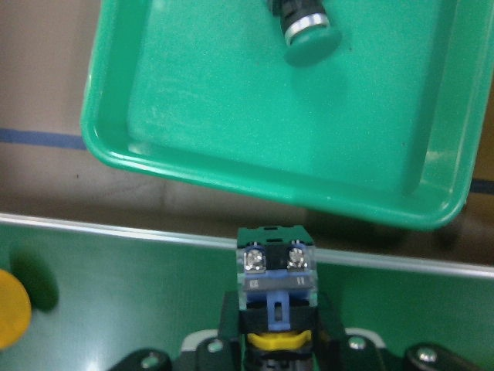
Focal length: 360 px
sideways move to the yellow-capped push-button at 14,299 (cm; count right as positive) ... -13.3
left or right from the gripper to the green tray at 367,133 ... right
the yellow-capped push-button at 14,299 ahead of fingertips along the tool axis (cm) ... 2.4
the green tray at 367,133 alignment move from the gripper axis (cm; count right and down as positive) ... (7.0, -8.3)
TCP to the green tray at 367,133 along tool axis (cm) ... 9.9
